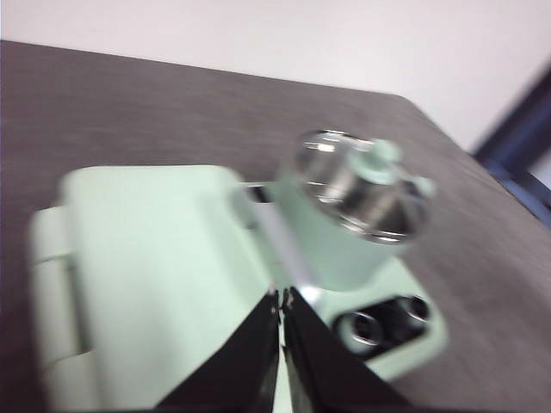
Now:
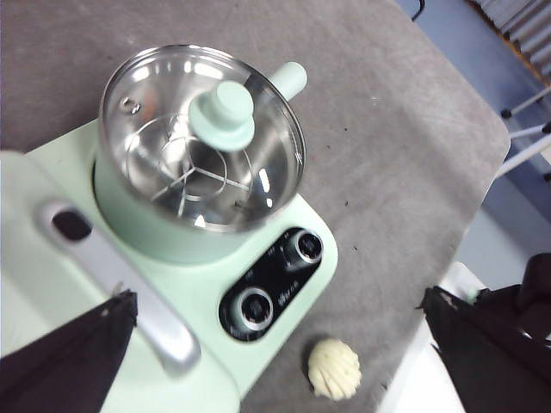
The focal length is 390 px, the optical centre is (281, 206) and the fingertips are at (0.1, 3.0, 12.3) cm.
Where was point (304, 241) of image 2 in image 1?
[416, 303]
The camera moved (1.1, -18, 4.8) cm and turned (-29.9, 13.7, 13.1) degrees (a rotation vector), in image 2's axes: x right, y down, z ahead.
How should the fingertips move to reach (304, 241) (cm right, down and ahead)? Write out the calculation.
Same point in image 1: (416, 303)
Lens distortion: small
Corrected for the turn = (416, 303) rotated by (29.9, -13.7, -13.1) degrees = (313, 74)
Parallax in y = 74 − 241 = -167 px
Pixels from centre = 74 − 206 = -132 px
Depth = (focal length × move down − pixels from centre × move ahead) ÷ parallax = (390 × (-18) − (-132) × 4.8) ÷ (-167) = (-7020 − (-633.6)) ÷ (-167) = -6386.4 ÷ (-167) = 38.2 cm
Right of the camera = (x − centre x) × depth ÷ focal length = (304 − 281) × 38.2 ÷ 390 = 2.3 cm
Down from the camera = (y − centre y) × depth ÷ focal length = (241 − 206) × 38.2 ÷ 390 = 3.4 cm
From the fingertips = (right, down, depth) − fingertips = (2.3, 3.4, 38.2) − (0.1, 3.0, 12.3) = (2.2, 0.4, 25.9) cm
Between the fingers? no
